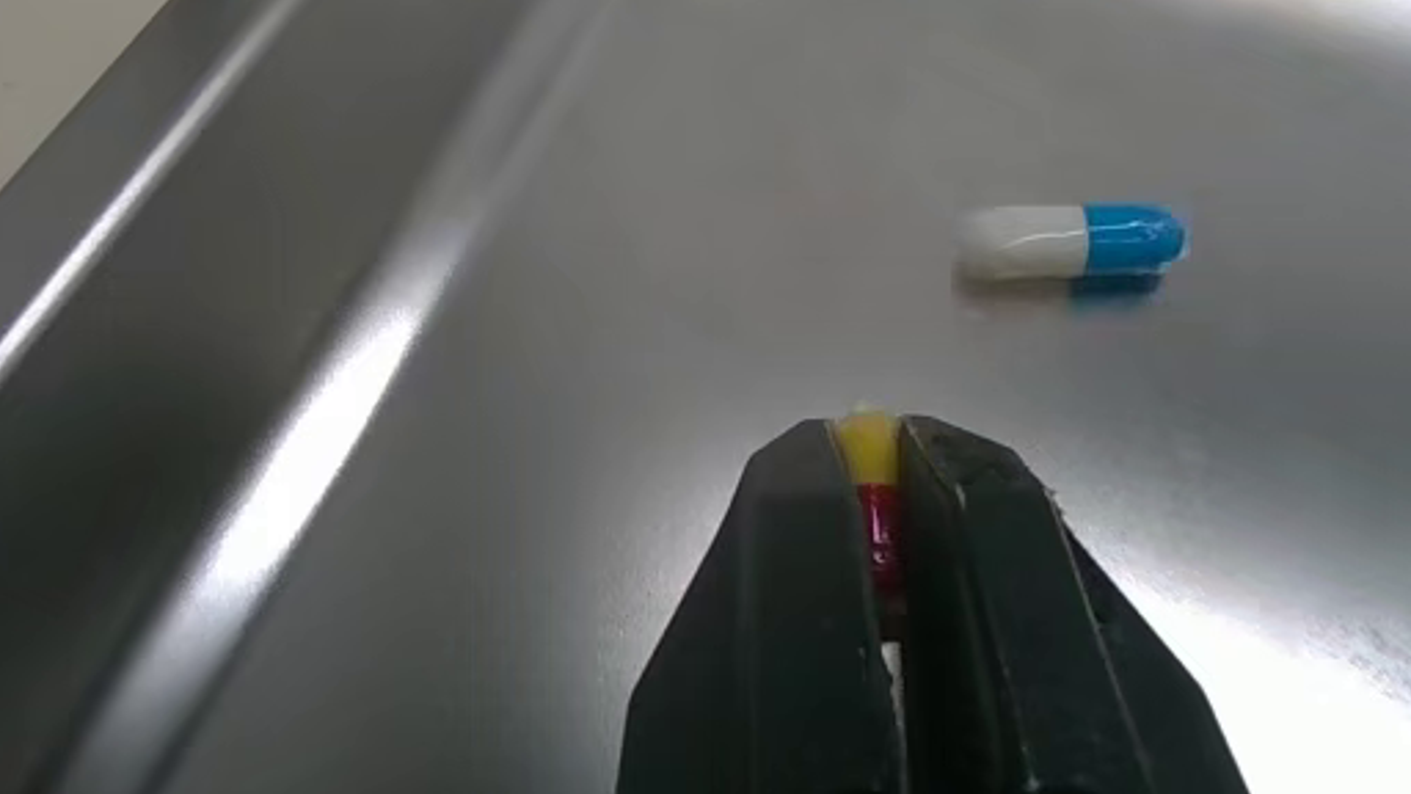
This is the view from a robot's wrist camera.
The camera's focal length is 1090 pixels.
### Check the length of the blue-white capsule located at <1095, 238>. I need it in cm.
2.3 cm

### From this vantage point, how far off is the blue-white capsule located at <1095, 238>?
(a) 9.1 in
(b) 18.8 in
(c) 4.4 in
c

